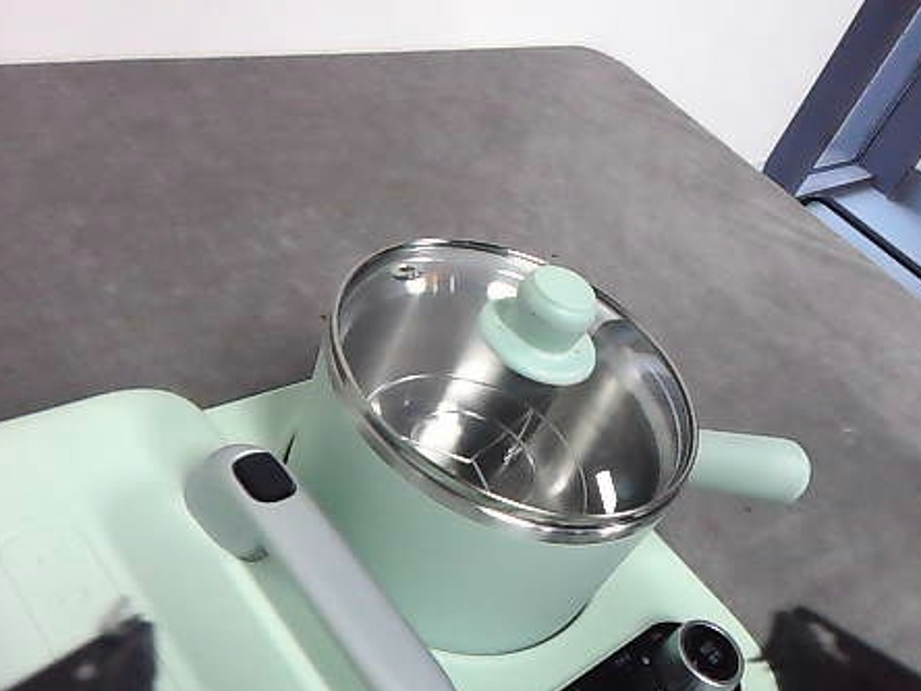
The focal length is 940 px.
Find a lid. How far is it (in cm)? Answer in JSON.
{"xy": [496, 378], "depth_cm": 37.5}
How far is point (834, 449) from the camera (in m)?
0.681
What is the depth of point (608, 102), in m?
0.984
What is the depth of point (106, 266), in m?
0.550
